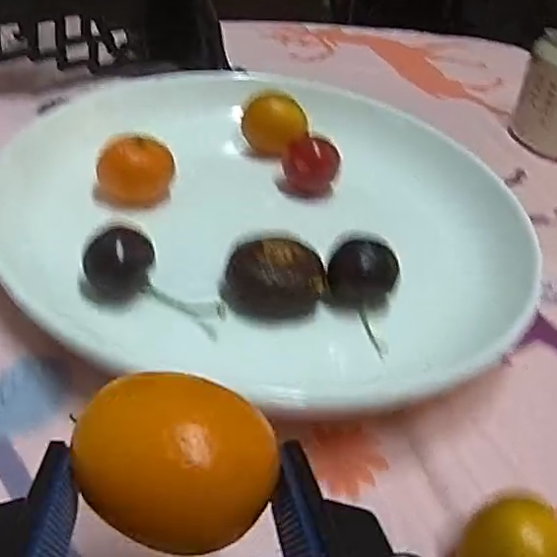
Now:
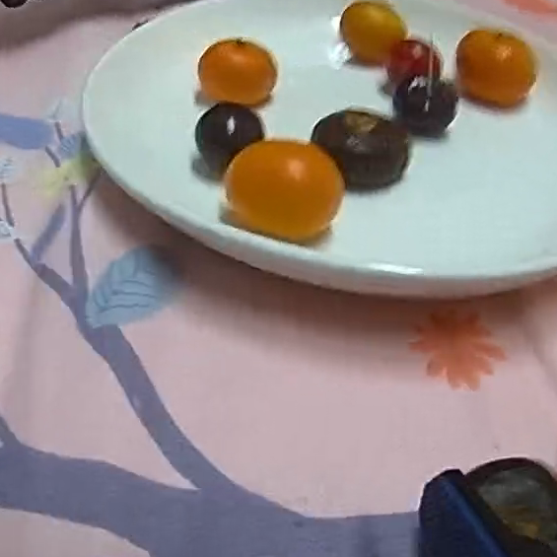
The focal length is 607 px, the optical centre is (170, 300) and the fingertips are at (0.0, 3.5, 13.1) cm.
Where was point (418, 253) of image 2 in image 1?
[304, 374]
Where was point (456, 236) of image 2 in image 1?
[344, 352]
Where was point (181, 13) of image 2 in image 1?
[85, 102]
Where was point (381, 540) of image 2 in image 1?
out of view
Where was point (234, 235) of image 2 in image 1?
[117, 358]
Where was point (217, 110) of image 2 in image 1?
[106, 235]
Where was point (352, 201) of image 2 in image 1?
[238, 324]
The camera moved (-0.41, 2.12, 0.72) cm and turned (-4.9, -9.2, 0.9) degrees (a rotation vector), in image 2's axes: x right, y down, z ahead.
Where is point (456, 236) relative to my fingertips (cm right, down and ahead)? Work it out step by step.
Match in image 1: (344, 352)
Lens distortion: too large to triangulate
Estimated depth ≈ 21.1 cm
Right of the camera ≈ 10.8 cm
Down from the camera ≈ -2.5 cm
From the fingertips = (right, down, depth) - fingertips = (10.8, -2.5, 21.1) - (0.0, 3.5, 13.1) = (10.8, -6.0, 8.0) cm
Between the fingers? no
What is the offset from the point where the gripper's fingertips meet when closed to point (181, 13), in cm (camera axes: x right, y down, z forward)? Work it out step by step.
Match in image 1: (85, 102)
Lens distortion: too large to triangulate
Estimated depth ≈ 31.0 cm
Right of the camera ≈ 0.6 cm
Down from the camera ≈ -15.9 cm
From the fingertips = (right, down, depth) - fingertips = (0.6, -15.9, 31.0) - (0.0, 3.5, 13.1) = (0.6, -19.4, 17.9) cm
Between the fingers? no
